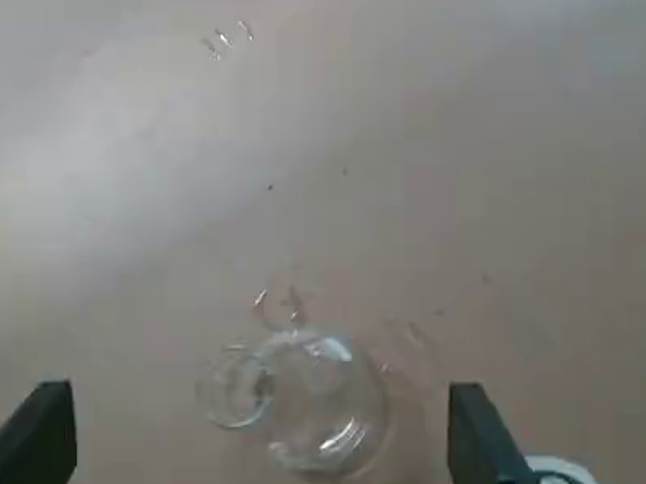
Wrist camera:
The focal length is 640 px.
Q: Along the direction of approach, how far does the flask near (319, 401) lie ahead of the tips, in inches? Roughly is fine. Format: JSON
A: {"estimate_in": 9}
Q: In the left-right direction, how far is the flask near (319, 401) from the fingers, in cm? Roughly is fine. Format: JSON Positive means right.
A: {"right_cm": 2}
